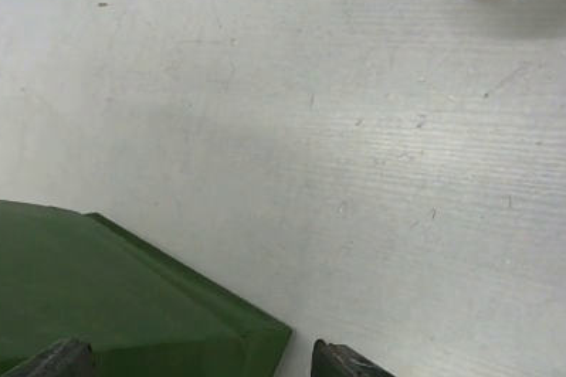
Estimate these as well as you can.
Distance from the fingertips to the bag near [36, 323]: 10.7cm.
